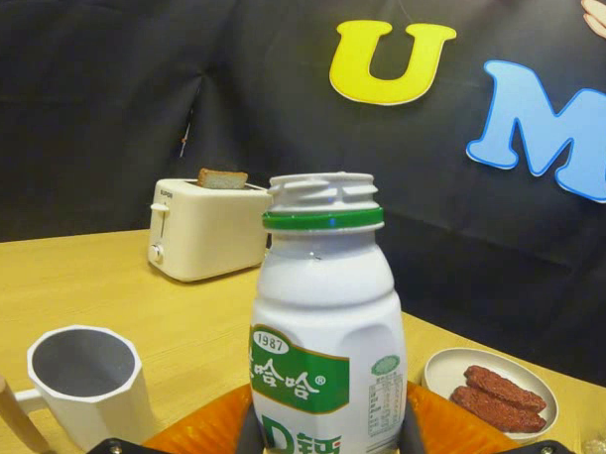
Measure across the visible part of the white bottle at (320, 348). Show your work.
Real span ≈ 4.9 cm
Endpoints: (250, 348), (405, 348)
Apparent span = 405 - 250 = 155 px
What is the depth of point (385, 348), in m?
0.094
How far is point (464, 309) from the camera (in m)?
0.739
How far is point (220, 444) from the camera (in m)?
0.085
